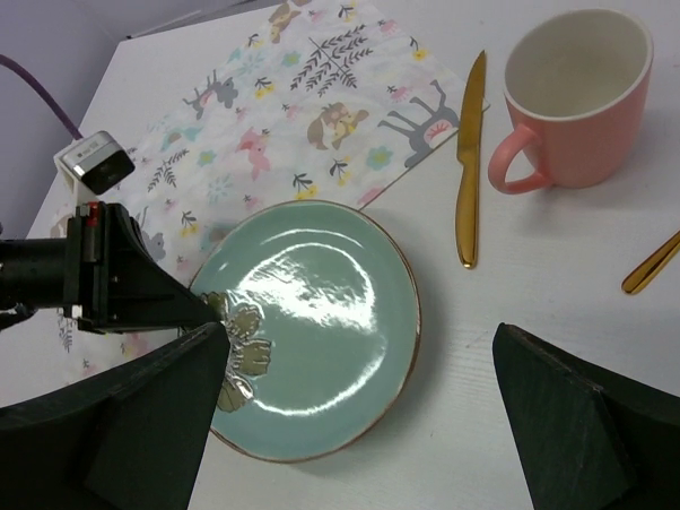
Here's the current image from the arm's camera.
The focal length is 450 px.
Shifting the gripper to the camera's right: is that moving closer to the mug?
=> Yes
Would pushing the mug toward the gripper mean moving it leftward in the camera's view?
=> Yes
